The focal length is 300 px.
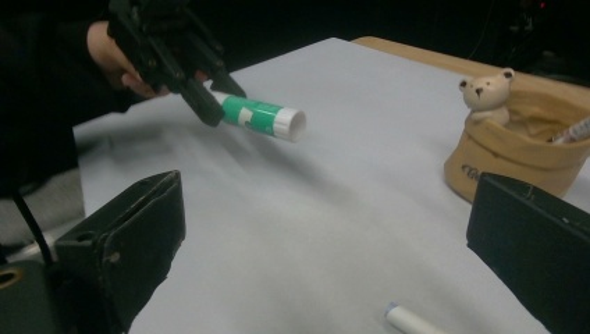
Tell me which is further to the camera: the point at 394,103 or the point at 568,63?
the point at 568,63

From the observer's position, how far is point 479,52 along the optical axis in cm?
137.9

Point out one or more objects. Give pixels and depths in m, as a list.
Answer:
- white pen (412, 320): 0.175 m

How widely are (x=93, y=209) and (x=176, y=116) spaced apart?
18.0cm

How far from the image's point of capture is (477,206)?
0.274 ft

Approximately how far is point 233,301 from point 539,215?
0.193m

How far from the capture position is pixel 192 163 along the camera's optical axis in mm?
343

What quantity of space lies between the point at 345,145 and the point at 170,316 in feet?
0.754

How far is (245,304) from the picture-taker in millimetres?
208

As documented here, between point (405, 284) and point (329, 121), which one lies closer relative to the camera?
point (405, 284)

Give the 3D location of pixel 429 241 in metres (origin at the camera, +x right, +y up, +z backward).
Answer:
(0.102, -0.057, -0.229)

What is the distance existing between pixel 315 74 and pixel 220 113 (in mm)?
286

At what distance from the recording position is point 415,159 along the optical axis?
0.304m

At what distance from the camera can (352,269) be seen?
0.219 metres

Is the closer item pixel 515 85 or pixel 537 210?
pixel 537 210

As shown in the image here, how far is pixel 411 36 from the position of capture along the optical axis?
1.522 m

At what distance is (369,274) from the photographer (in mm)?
214

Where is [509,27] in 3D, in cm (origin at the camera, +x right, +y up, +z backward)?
(102.3, 66.2, -142.5)
